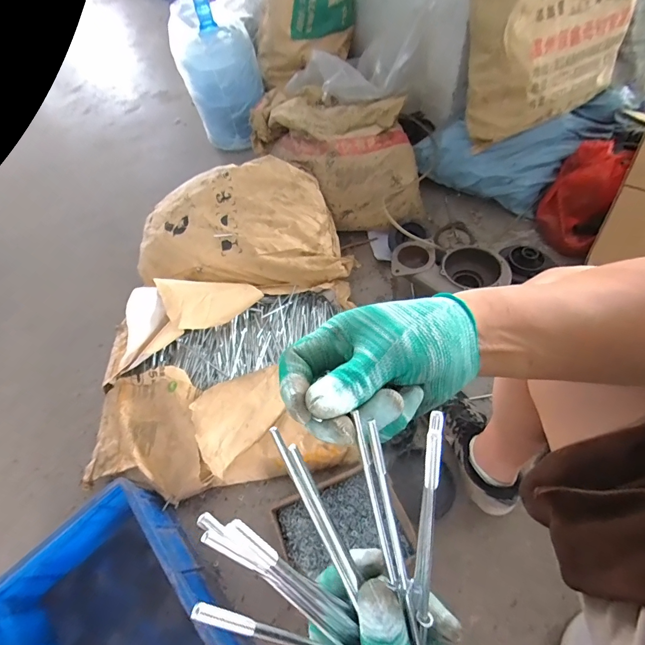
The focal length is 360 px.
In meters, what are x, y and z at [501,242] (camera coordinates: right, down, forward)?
(0.510, -0.232, 1.029)

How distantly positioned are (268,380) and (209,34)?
120.7 cm

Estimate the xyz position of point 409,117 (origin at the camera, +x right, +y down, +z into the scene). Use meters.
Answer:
(0.295, -0.704, 1.213)

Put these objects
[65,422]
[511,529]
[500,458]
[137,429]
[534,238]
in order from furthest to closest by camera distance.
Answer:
[534,238] > [65,422] > [137,429] > [511,529] > [500,458]

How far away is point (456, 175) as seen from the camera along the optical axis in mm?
1080

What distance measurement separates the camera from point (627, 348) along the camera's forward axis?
263mm

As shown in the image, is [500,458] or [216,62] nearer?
[500,458]

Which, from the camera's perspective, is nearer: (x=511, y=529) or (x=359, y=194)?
(x=511, y=529)

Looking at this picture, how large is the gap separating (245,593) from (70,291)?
102.9cm

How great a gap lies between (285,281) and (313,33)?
3.357 ft

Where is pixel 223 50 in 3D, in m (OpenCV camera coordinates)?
(-0.343, -0.934, 1.191)

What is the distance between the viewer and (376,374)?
21.9cm

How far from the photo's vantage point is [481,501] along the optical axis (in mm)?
704

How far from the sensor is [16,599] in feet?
2.048

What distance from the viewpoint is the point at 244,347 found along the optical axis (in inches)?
35.03

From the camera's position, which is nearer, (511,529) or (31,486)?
(511,529)

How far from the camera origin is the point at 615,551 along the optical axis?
34.1cm

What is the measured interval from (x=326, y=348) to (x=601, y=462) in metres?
0.323

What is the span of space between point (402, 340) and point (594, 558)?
33.6 cm

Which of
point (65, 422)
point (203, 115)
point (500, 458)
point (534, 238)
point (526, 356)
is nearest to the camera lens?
point (526, 356)

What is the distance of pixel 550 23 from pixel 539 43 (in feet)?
0.120

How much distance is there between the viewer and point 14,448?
838 mm

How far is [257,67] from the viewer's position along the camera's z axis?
1.264 m
